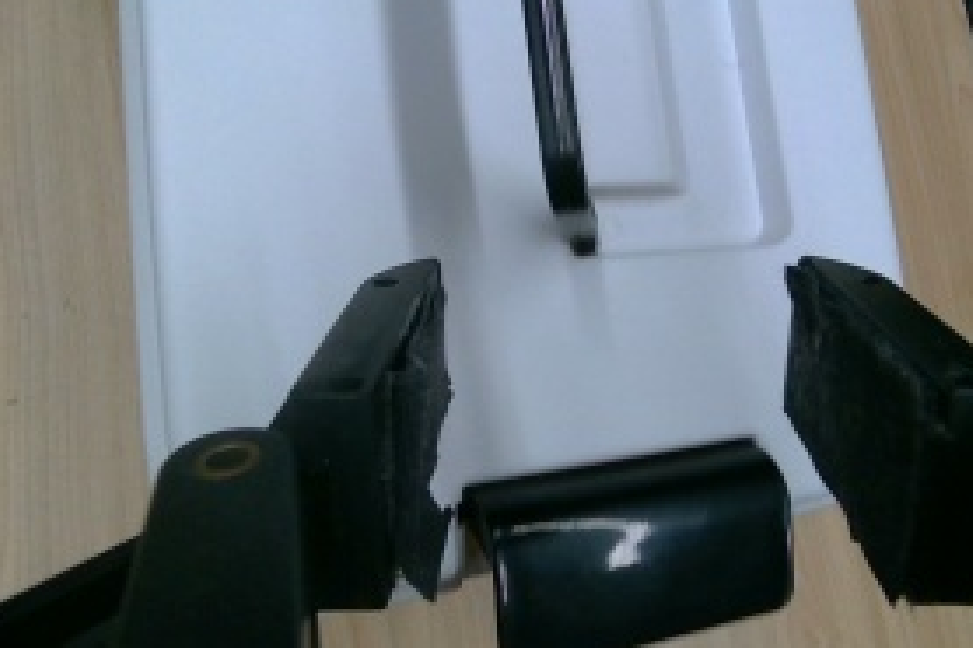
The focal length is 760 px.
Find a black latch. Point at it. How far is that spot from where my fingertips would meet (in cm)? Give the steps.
Where the fingertips would meet: at (612, 306), depth ~ 11.2 cm
Black latch: at (638, 565), depth ~ 15.0 cm
Ahead = object depth - fingertip depth = 15.0 - 11.2 = 3.8 cm
Right of the fingertips ~ 0.8 cm
Down from the fingertips ~ 5.4 cm
Distance = sqrt(ahead**2 + right**2 + down**2) = sqrt(3.8**2 + 0.8**2 + 5.4**2) = 6.7 cm
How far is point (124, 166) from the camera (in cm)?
27.3
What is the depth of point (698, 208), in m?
0.19
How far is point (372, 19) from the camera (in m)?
0.17
